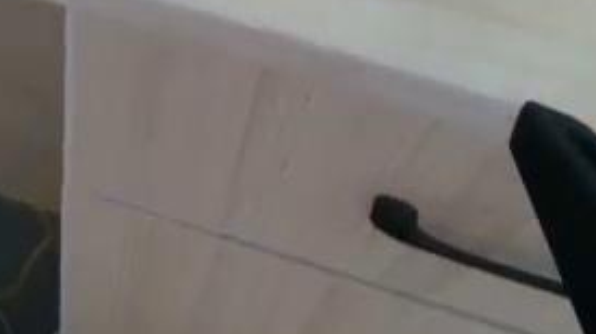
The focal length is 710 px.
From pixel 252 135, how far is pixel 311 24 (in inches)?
2.76

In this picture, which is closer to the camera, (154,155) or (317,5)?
(317,5)

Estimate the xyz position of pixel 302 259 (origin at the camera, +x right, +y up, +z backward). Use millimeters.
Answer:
(1, -56, -432)

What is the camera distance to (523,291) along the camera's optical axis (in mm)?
416

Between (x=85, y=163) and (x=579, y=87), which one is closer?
(x=579, y=87)

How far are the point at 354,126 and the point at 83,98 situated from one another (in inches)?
5.27

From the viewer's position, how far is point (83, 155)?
381 millimetres

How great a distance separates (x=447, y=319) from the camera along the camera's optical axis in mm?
456

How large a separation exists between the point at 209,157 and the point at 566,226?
267 millimetres

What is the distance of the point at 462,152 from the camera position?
1.089 feet

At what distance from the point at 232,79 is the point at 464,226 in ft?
0.47

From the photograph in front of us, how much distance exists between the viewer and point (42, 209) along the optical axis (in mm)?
1219

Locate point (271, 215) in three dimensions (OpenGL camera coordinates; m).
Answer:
(-0.016, -0.028, -0.401)

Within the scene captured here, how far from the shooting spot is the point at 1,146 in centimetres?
110.6

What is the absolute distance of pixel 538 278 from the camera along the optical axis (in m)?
0.38

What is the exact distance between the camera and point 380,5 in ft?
1.05

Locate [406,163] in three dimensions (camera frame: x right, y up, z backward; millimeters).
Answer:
(50, 1, -345)

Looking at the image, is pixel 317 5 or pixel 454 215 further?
pixel 454 215

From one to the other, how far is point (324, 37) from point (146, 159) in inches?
5.13

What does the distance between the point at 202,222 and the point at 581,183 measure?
0.32 metres

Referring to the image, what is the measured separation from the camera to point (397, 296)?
44.6cm
